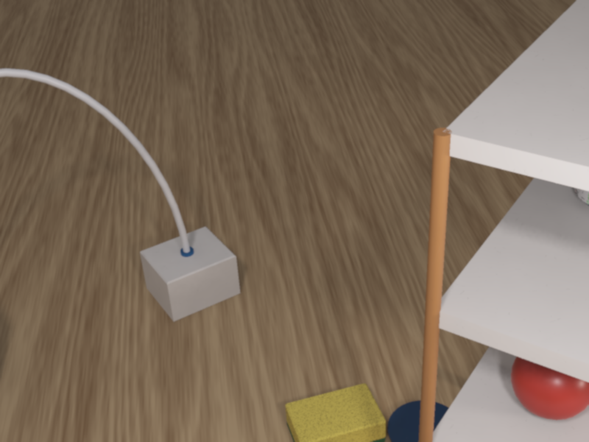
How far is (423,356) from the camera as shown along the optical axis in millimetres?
680

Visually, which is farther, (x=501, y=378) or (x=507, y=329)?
(x=501, y=378)

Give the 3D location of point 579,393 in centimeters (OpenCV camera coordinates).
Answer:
(24.7, 14.9, 71.9)

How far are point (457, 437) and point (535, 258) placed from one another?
178mm

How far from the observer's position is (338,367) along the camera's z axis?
3.527 feet

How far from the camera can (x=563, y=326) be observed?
63.0 centimetres

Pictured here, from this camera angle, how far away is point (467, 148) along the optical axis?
0.562 m

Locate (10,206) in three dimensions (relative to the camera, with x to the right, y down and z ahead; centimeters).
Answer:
(-49.4, -2.5, 144.2)

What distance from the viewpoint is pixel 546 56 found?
0.661 m

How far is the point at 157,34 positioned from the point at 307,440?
4.590 ft

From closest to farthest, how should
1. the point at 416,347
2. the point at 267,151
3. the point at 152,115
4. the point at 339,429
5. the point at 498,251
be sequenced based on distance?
the point at 498,251, the point at 339,429, the point at 416,347, the point at 267,151, the point at 152,115

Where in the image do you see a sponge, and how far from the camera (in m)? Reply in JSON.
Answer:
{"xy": [337, 417], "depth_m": 0.958}

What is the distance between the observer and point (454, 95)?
1714 mm

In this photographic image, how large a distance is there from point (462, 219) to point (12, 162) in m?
0.846

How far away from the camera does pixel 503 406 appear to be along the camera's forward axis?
0.775m

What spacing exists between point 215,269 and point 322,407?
281mm

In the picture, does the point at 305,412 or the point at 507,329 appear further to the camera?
the point at 305,412

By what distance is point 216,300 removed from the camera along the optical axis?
1.189 metres
